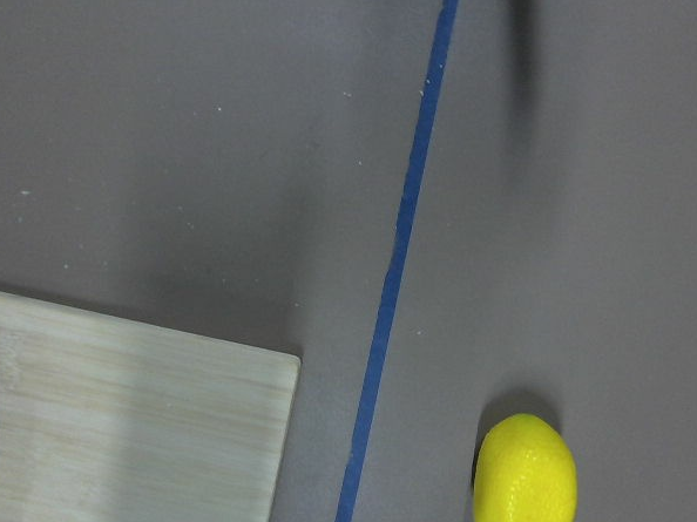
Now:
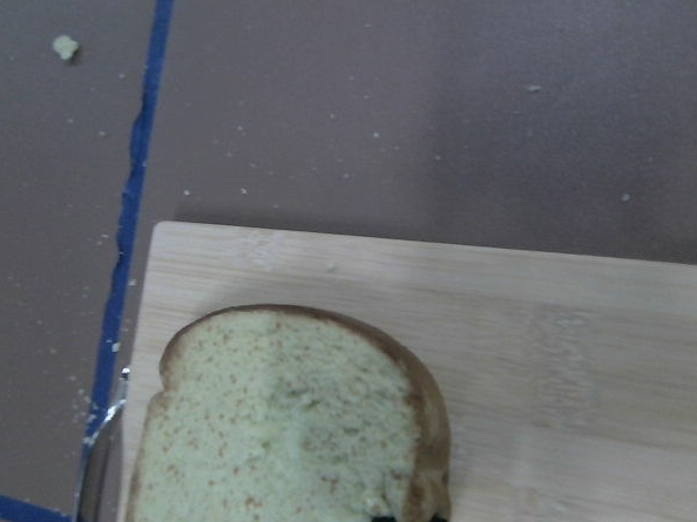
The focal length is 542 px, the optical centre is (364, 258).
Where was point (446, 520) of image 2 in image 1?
out of view
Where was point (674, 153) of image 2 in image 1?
[91, 245]
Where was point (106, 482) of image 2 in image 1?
out of view
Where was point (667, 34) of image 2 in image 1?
[97, 176]
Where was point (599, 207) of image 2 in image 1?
[50, 270]
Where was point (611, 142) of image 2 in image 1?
[62, 234]
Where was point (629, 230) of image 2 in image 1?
[64, 285]
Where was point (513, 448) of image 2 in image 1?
out of view
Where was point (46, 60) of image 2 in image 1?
out of view
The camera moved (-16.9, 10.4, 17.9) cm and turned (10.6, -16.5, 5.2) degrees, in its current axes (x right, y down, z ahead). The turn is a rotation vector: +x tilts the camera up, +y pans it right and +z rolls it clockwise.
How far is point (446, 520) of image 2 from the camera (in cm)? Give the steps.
Same point in image 1: out of view, so can't triangulate
Depth ≈ 14.2 cm
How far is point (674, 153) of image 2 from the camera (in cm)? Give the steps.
Same point in image 1: (91, 245)
Lens distortion: small
With the camera's turn undone = (91, 245) rotated by (-10.6, 16.5, -5.2) degrees = (268, 359)
Parallax in x = 268 - 674 = -406 px
Pixels from centre = 268 - 364 = -96 px
Depth = (focal length · move right - pixels from centre · move ahead) / parallax = (542 · (-16.9) - (-96) · 17.9) / (-406) = (-9159.8 - (-1718.4)) / (-406) = -7441.4 / (-406) = 18.3 cm
